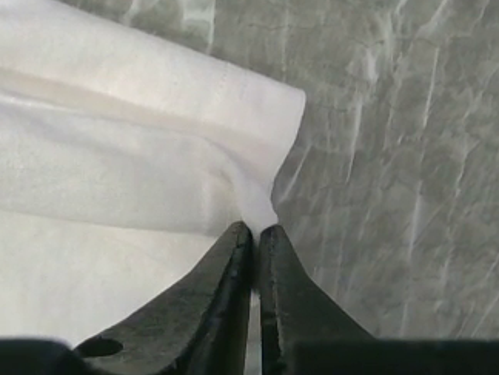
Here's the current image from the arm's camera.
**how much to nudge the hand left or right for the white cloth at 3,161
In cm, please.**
I'd say 6.3 cm to the left.

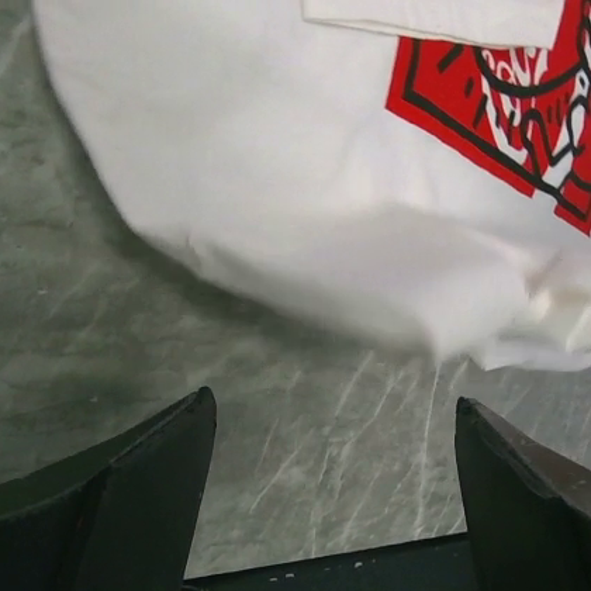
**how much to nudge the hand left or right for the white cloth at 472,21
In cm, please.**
I'd say 6.7 cm to the right.

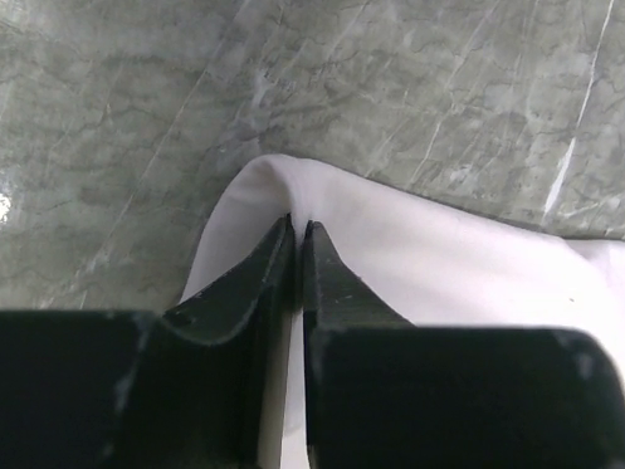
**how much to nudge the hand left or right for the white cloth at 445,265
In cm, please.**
I'd say 5.4 cm to the right.

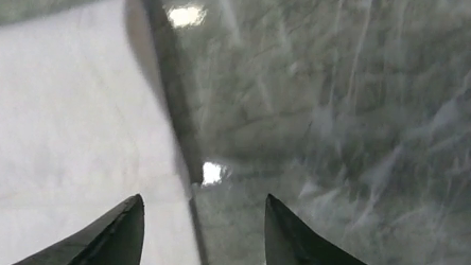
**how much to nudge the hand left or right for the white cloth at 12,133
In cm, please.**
I'd say 9.0 cm to the left.

